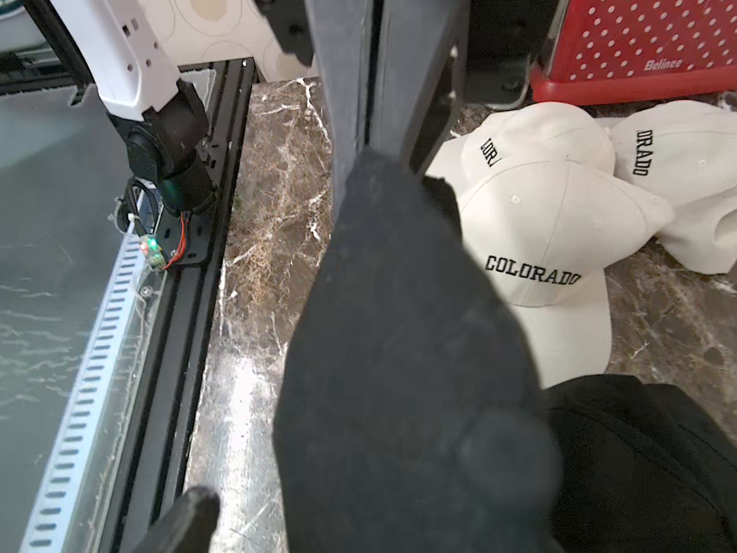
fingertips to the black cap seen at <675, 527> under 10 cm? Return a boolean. False
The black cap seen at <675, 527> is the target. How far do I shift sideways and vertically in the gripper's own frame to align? Right: 17.5 cm, down: 11.9 cm
